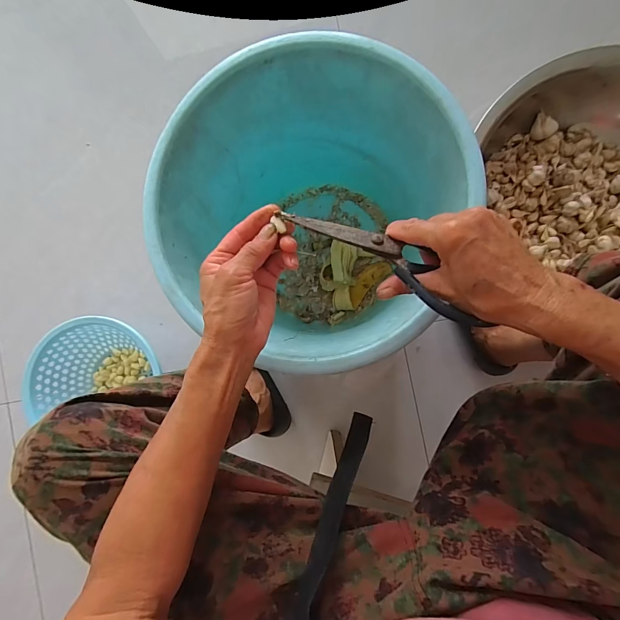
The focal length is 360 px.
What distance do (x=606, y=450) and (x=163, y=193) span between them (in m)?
0.470

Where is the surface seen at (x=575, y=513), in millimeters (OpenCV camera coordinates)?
(226, 173, 303)

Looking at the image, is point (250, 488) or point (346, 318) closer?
point (250, 488)

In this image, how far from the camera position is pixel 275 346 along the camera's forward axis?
1.332ft

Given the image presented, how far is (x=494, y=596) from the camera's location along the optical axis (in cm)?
27.2

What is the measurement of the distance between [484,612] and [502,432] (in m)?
0.162

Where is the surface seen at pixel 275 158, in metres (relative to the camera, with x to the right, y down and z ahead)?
(-0.053, -0.234, 0.549)

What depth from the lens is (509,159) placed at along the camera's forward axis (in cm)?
58.2

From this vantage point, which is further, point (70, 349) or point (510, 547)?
point (70, 349)

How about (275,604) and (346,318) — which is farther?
(346,318)

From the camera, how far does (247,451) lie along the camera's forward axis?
607 millimetres

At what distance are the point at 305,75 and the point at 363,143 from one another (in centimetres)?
13.7

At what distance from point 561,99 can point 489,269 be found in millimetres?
616

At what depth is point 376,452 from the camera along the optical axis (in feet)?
2.124

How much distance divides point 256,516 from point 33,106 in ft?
2.710

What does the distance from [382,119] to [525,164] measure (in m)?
0.304

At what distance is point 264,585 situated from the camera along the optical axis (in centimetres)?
30.1

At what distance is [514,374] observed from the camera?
607 mm

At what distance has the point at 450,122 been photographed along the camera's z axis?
13.52 inches

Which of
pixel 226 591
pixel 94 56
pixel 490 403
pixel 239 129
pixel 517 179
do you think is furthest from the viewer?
pixel 94 56

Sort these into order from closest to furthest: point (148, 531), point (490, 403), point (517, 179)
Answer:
point (148, 531), point (490, 403), point (517, 179)

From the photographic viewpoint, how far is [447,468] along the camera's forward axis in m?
0.375

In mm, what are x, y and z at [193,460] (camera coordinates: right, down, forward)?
(-84, 108, 256)
